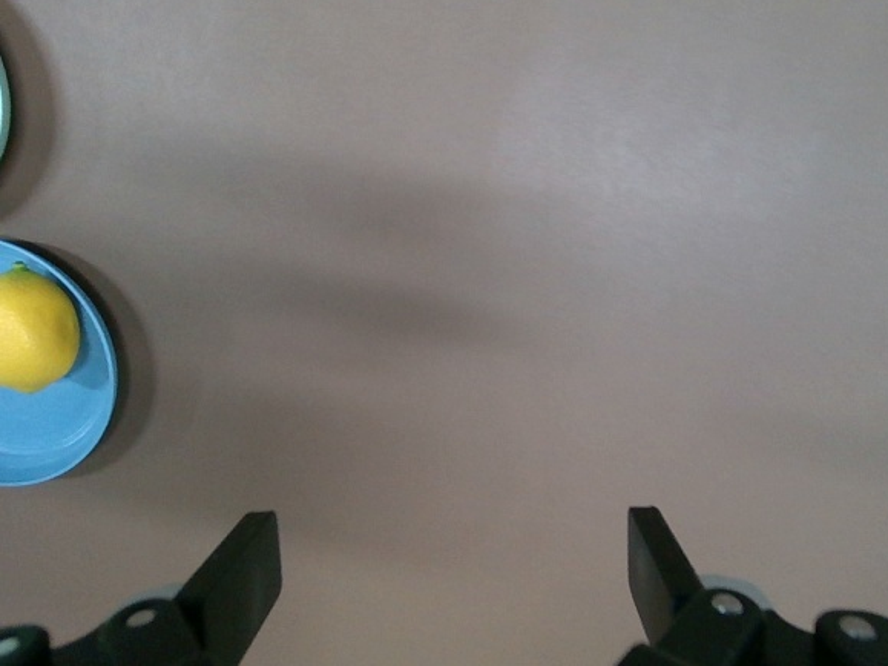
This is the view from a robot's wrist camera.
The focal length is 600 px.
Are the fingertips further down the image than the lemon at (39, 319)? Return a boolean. true
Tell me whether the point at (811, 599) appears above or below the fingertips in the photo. below
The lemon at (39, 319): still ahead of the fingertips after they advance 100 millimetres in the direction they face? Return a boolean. true
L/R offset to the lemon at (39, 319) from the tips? left 0.309 metres
